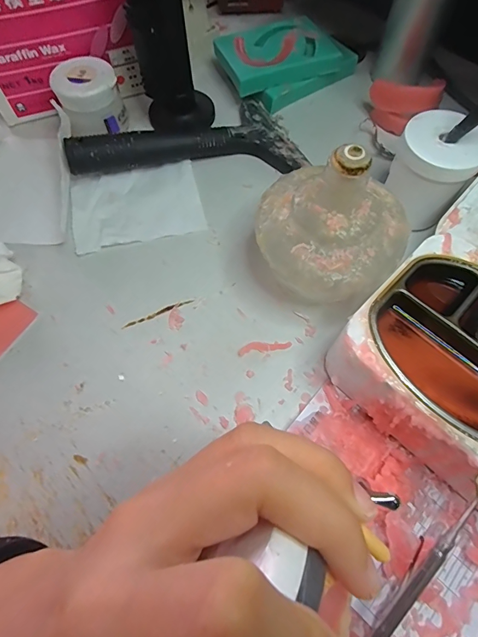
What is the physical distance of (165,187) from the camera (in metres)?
0.309

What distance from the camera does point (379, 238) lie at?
21.4cm

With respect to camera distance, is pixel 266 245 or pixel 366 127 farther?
pixel 366 127

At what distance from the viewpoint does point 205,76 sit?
1.214 feet

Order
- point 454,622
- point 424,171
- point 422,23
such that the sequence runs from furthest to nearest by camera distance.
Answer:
point 422,23 → point 424,171 → point 454,622

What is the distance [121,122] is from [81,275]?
0.145 m

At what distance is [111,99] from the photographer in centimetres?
30.0

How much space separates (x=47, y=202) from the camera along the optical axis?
0.971ft

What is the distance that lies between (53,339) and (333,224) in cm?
19.8

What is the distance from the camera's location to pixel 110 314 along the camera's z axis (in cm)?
26.2

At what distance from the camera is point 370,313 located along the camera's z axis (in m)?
0.204

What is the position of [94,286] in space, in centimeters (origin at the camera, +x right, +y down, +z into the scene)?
(-10.7, -2.4, 27.3)

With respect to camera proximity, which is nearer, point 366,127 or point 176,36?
point 176,36

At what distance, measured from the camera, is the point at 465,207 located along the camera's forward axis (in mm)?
246

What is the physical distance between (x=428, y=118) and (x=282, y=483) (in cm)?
26.1

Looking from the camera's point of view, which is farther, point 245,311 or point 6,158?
point 6,158

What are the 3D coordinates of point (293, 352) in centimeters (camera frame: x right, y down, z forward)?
(3.7, 2.3, 25.0)

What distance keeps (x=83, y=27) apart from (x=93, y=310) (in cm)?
22.6

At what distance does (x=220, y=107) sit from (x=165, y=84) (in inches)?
2.48

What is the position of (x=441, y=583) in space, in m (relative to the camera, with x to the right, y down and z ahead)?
(0.106, 0.139, 0.194)

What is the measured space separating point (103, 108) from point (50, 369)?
0.213m

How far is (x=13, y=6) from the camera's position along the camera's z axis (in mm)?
263

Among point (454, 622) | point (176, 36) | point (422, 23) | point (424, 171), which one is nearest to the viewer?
point (454, 622)
